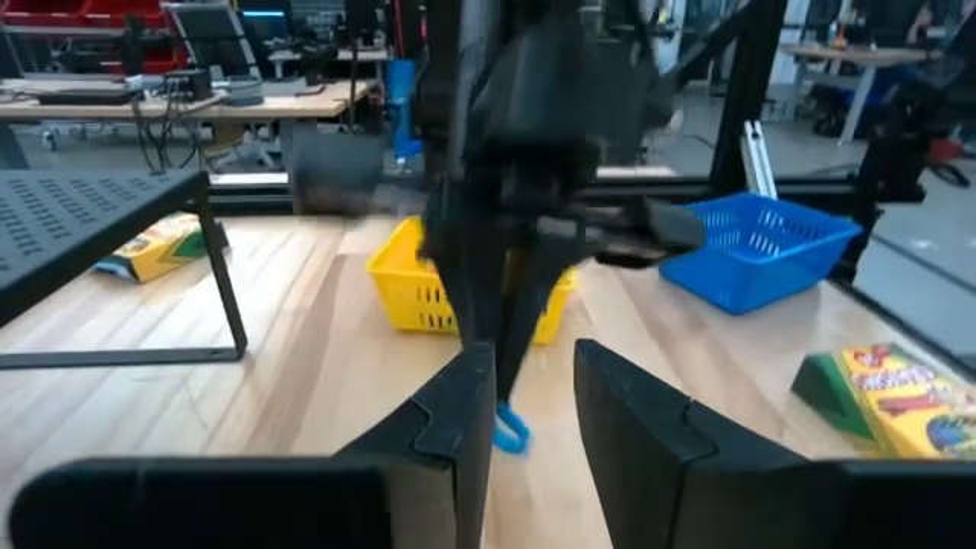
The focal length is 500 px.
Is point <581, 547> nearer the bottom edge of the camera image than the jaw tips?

yes

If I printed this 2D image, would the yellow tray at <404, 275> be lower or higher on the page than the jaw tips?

higher

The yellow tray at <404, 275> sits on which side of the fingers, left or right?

left

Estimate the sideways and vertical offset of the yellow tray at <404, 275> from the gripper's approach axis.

left: 7.2 cm, then down: 6.1 cm

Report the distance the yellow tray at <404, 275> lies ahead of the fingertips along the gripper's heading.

23.2 cm

